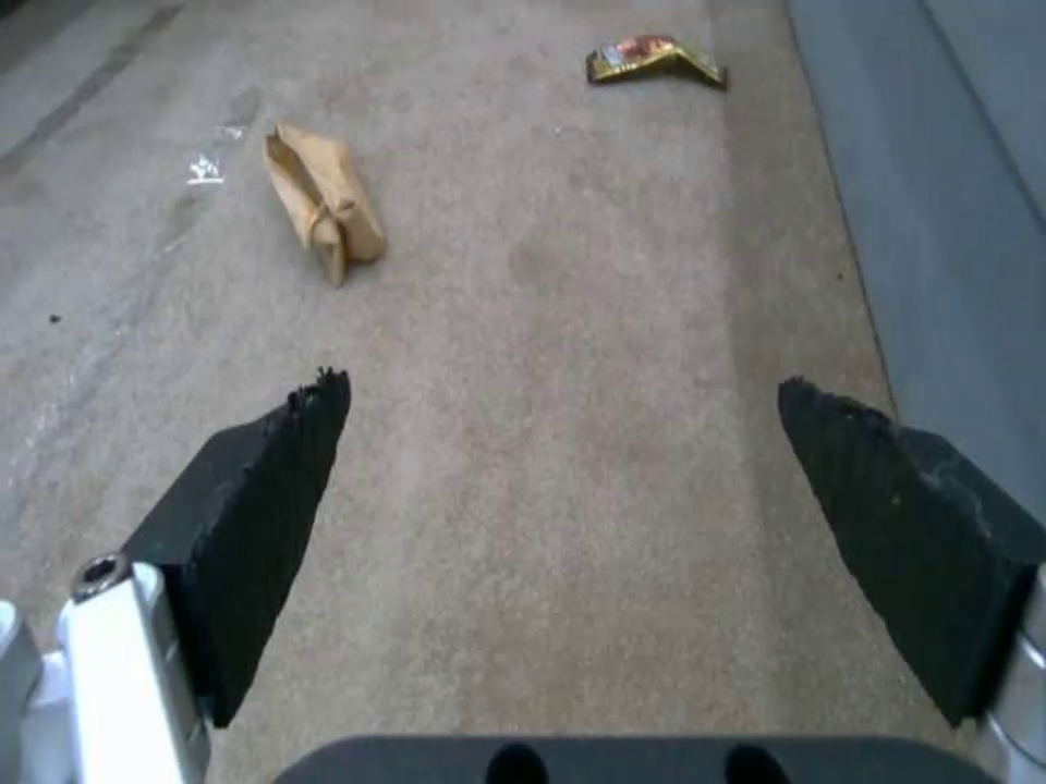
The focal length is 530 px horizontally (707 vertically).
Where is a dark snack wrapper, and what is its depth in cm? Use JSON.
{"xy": [654, 59], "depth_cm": 72.8}
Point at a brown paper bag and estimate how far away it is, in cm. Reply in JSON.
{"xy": [324, 198], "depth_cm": 55.8}
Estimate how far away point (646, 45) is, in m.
0.747
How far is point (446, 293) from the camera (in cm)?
55.1
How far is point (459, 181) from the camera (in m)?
0.650
